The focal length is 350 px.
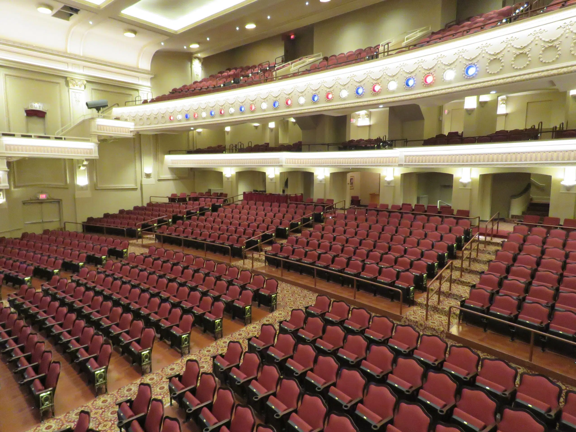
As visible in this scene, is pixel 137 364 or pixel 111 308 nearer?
pixel 137 364

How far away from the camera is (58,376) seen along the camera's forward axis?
5.50 m

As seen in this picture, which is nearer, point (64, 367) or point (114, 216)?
point (64, 367)

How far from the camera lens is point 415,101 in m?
10.9

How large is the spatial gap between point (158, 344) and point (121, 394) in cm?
139

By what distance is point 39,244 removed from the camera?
1227cm

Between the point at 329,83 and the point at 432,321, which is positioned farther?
the point at 329,83

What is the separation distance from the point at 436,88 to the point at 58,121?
15.5m

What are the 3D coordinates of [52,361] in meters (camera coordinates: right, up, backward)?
(-3.53, -2.18, -5.29)

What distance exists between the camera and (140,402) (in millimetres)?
4434

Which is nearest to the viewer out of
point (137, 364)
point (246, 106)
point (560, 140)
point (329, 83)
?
point (137, 364)

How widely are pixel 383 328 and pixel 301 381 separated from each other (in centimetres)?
161

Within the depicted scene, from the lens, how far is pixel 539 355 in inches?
208

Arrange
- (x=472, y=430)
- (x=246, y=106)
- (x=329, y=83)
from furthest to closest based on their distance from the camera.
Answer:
(x=246, y=106), (x=329, y=83), (x=472, y=430)

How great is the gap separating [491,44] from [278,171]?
1010cm

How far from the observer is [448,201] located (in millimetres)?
15945

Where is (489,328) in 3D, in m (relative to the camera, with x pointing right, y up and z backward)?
(3.43, -1.92, -6.01)

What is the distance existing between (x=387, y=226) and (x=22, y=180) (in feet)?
47.6

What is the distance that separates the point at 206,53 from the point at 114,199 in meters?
9.97

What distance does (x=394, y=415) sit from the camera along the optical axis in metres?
3.95

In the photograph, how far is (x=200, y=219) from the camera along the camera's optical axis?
564 inches

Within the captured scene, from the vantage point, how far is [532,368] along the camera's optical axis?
199 inches

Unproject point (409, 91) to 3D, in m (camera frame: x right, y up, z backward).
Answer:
(3.69, 3.78, -10.73)
